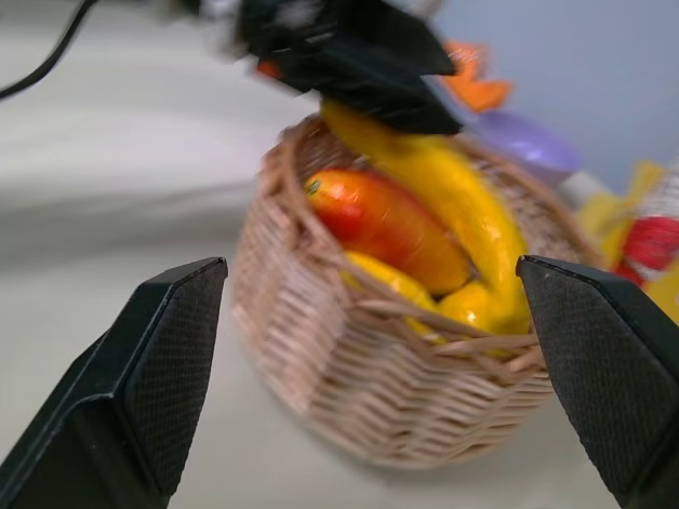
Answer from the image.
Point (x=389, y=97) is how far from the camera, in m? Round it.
0.19 m from the camera.
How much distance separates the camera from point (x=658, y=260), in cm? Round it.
Point (x=658, y=260) sits about 32 cm away.
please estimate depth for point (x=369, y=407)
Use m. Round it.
Its depth is about 0.19 m.
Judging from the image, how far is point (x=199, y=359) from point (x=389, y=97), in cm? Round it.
~15 cm
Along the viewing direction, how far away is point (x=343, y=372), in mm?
That's 182 mm.
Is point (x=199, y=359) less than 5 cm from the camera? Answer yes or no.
No.
